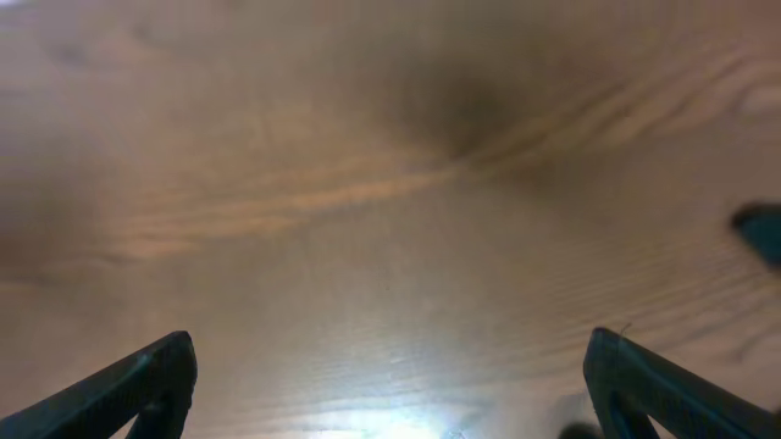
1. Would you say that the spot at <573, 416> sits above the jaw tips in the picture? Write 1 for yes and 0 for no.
0
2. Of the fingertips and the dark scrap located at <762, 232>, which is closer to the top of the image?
the dark scrap located at <762, 232>
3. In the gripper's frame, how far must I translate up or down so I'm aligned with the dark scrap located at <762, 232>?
down 5.7 cm
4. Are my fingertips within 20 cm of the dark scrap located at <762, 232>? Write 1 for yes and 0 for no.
0
